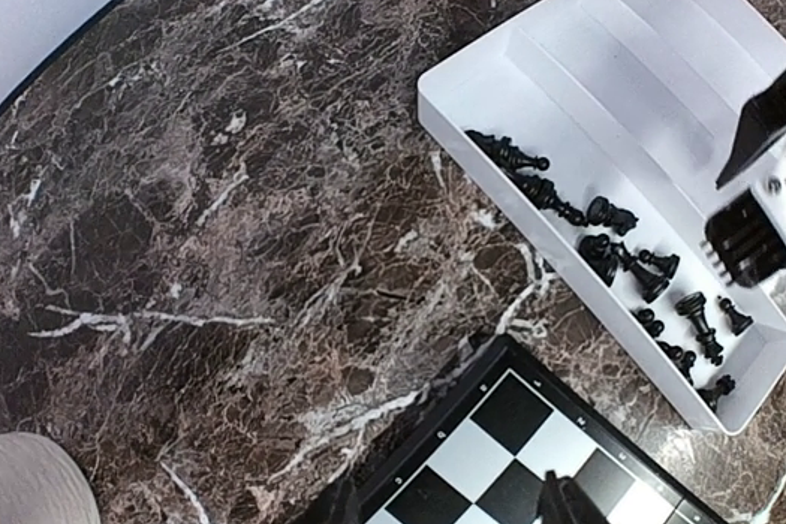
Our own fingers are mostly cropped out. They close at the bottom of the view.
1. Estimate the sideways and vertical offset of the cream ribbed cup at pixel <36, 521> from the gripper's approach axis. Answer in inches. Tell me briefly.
Go 7.9 inches to the left and 4.4 inches down.
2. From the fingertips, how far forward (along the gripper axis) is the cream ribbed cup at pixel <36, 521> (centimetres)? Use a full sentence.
The along-axis distance from the fingertips to the cream ribbed cup at pixel <36, 521> works out to 3.4 centimetres.
